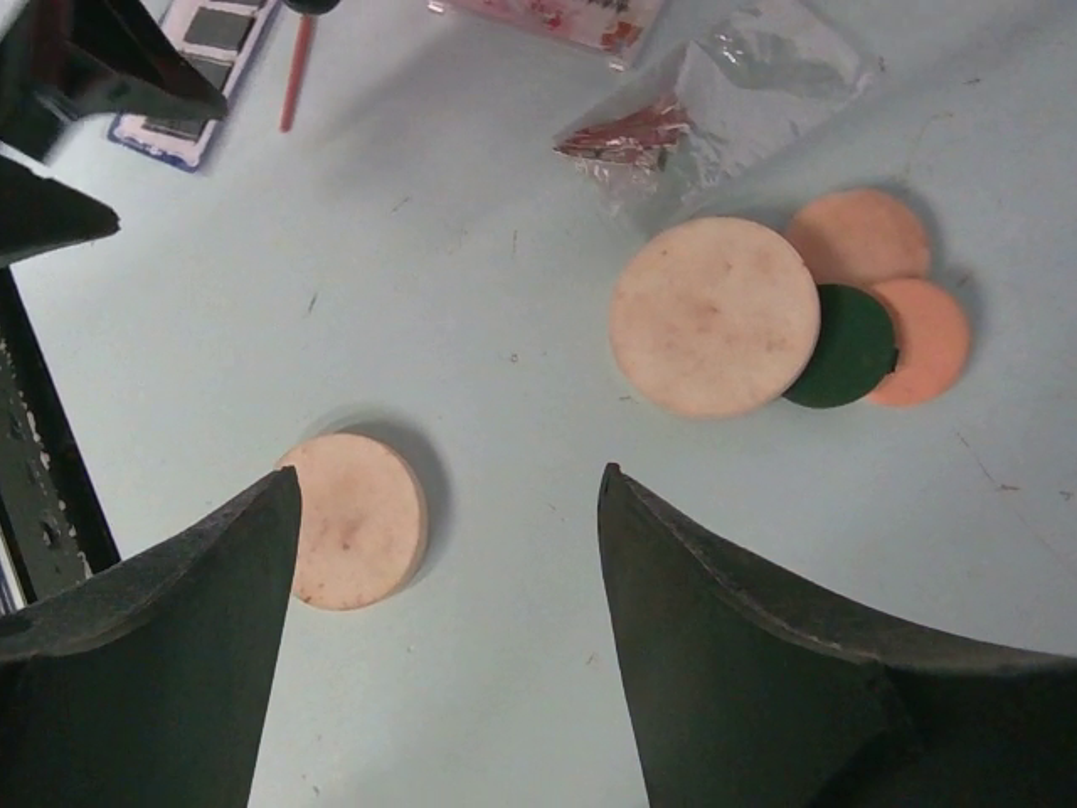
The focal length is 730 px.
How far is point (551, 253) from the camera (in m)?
0.357
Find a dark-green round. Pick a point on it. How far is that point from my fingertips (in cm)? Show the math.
Where the fingertips would meet: pixel (445, 487), depth ≈ 14.9 cm
Dark-green round: pixel (855, 352), depth ≈ 29.5 cm
Ahead = object depth − fingertip depth = 29.5 − 14.9 = 14.6 cm
Right of the fingertips ≈ 16.6 cm
Down from the fingertips ≈ -3.8 cm
Distance = √(ahead² + right² + down²) = √(14.6² + 16.6² + (-3.8)²) = 22.4 cm
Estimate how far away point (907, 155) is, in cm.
31.7
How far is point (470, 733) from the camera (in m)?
0.340
